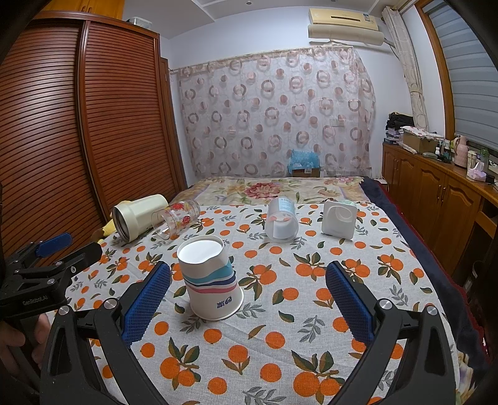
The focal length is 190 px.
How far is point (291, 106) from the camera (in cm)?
187.4
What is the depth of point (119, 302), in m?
0.061
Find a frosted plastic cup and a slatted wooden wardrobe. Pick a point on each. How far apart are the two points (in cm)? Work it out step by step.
Frosted plastic cup: pixel (280, 222), depth ~ 32.3 cm
Slatted wooden wardrobe: pixel (93, 140), depth ~ 69.7 cm
Offset in the image plane ~ 93.1 cm
Depth offset = 69.7 - 32.3 = 37.4 cm
Distance = sqrt(offset in the image plane**2 + depth offset**2) = sqrt(93.1**2 + 37.4**2) = 100.3 cm
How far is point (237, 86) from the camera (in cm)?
188.4
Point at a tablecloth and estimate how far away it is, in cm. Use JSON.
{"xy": [280, 326], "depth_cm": 18.3}
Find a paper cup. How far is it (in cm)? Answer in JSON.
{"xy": [211, 276], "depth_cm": 18.5}
